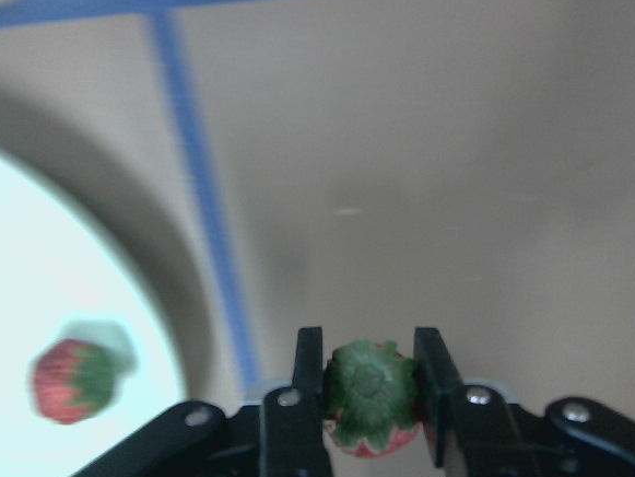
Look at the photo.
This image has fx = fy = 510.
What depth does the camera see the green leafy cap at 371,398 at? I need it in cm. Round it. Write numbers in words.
Thirteen centimetres.

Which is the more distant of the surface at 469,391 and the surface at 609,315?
The surface at 609,315.

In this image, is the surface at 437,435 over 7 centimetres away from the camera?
Yes.

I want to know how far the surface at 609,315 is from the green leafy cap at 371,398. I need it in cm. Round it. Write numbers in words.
Eleven centimetres.

